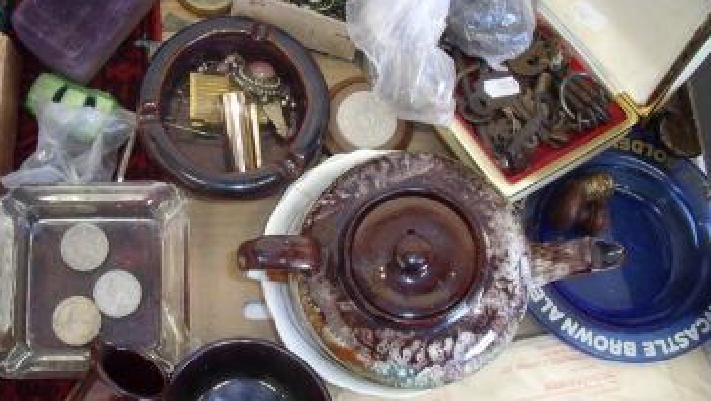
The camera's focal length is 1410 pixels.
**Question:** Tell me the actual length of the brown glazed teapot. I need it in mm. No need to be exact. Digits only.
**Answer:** 223

